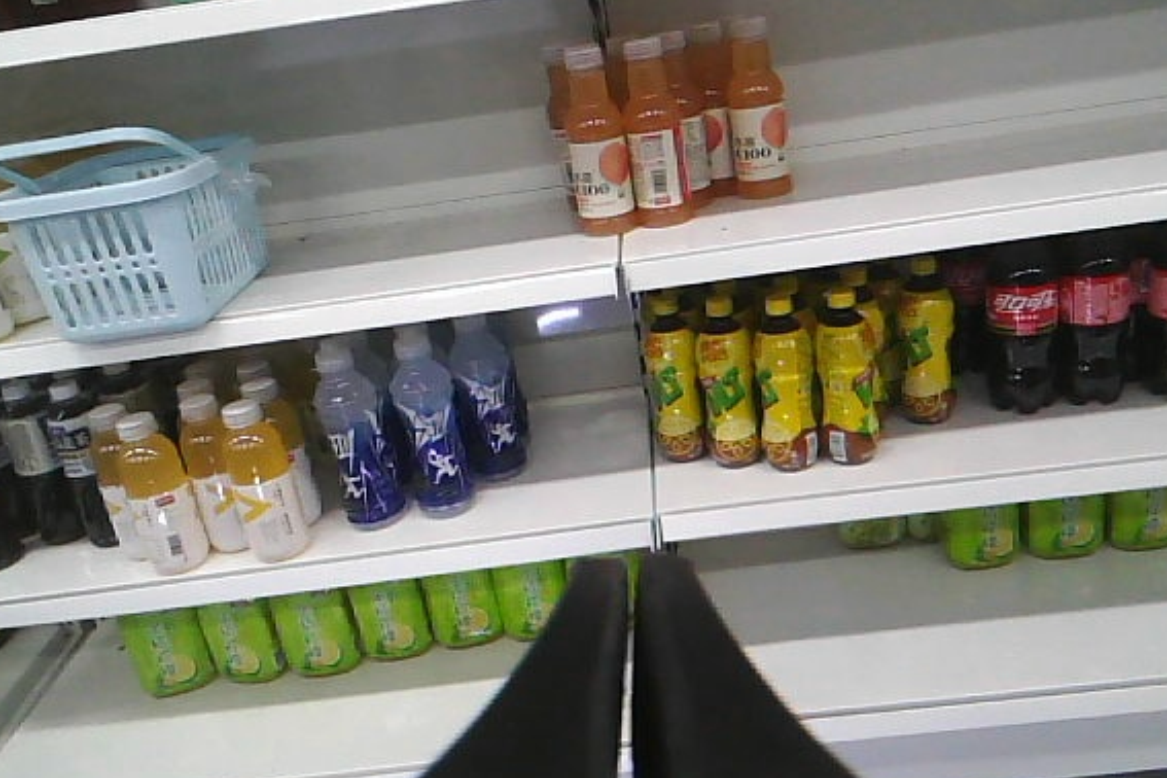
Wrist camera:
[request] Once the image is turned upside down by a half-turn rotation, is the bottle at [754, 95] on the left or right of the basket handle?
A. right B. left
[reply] B
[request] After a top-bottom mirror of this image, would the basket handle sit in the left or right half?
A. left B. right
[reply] A
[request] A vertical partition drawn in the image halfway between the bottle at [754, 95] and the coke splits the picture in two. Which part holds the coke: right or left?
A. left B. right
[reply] B
